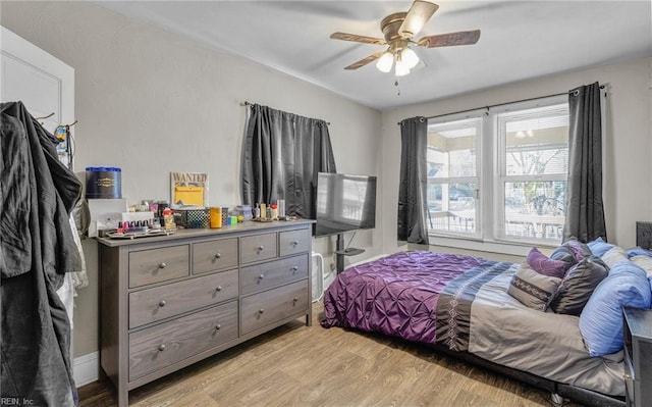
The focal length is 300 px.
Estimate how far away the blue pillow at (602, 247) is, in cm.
261.1
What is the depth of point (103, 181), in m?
1.894
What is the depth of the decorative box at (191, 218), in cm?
217.6
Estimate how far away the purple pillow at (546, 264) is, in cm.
211.1
